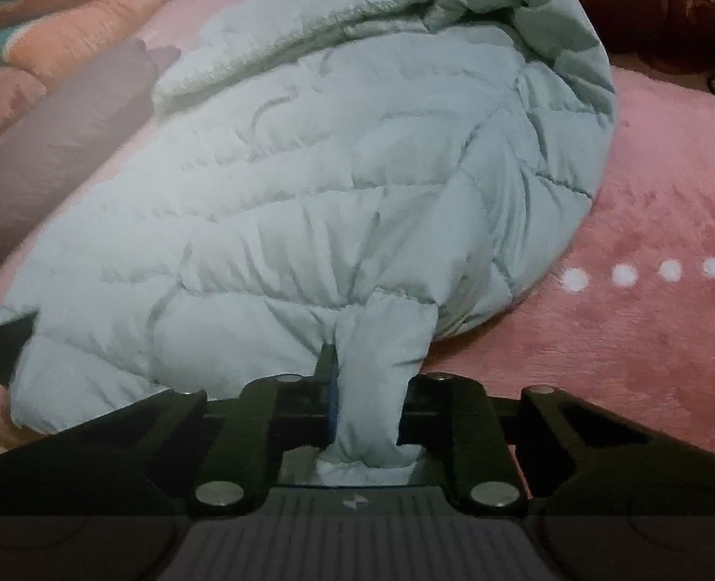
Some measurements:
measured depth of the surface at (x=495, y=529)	2.2 inches
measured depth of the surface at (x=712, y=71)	8.2 inches
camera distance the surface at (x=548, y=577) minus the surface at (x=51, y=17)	-28.4 inches
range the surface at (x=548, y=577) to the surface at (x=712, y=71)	12.2 inches
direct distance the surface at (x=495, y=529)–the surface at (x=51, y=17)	47.4 inches
